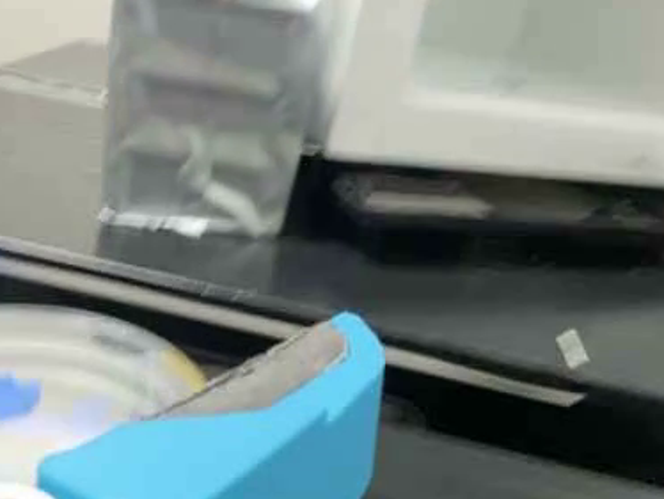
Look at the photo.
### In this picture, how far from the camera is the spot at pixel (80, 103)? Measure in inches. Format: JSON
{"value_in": 22.0}

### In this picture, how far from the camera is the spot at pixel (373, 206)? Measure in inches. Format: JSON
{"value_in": 14.2}

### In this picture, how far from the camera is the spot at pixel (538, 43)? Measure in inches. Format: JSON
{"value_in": 27.2}

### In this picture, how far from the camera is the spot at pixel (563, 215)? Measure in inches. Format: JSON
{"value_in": 16.6}

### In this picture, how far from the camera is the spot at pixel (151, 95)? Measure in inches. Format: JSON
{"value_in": 13.4}

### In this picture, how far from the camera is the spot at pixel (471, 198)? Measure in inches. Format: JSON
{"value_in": 17.0}

